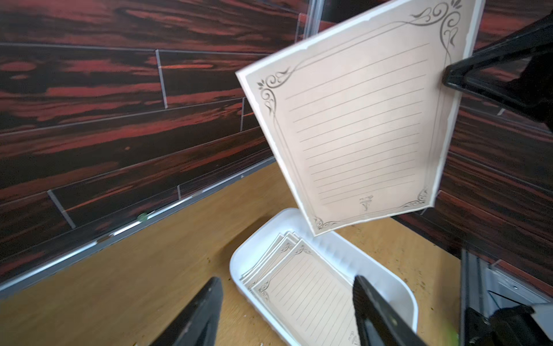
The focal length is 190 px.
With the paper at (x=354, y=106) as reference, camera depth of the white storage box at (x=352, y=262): farther.
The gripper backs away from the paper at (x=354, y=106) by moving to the left.
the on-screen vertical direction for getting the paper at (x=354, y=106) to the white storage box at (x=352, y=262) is down
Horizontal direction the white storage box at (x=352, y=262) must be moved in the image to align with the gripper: left.
